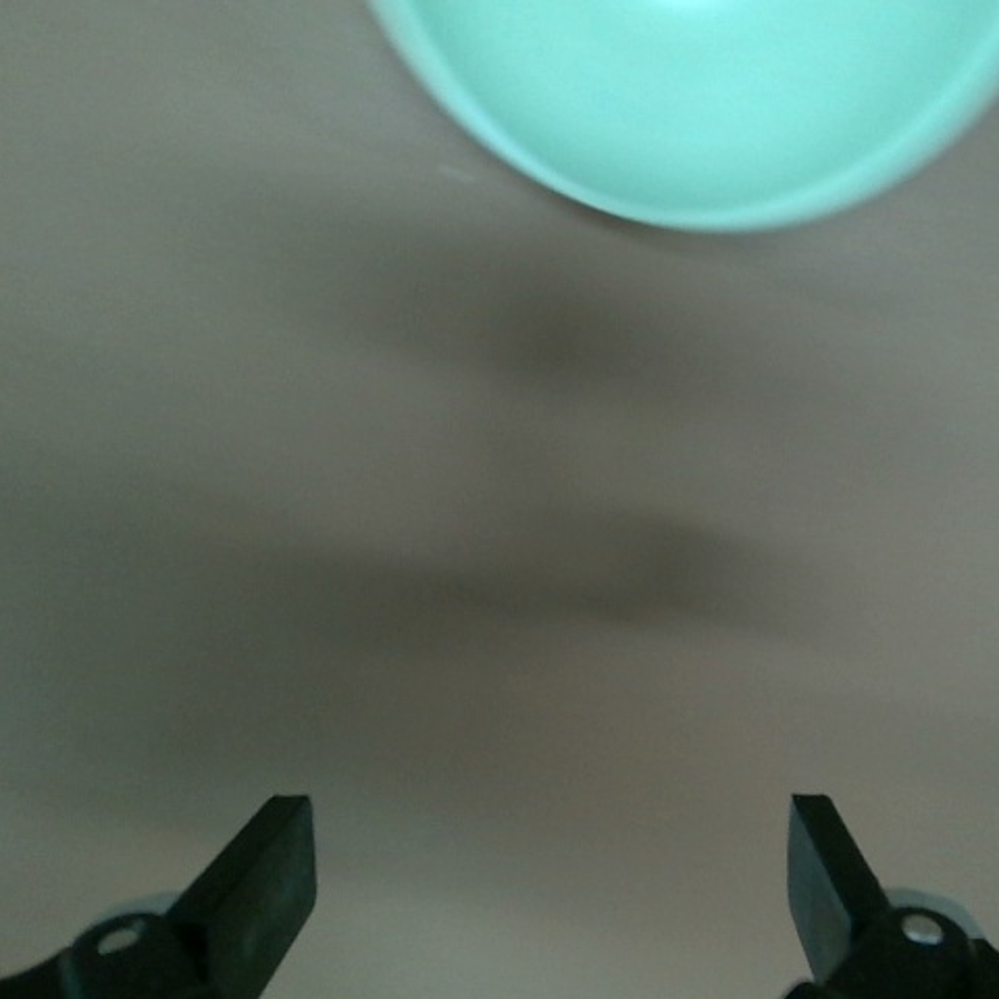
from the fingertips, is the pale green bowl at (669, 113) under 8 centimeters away no
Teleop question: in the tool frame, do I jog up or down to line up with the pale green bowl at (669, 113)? up
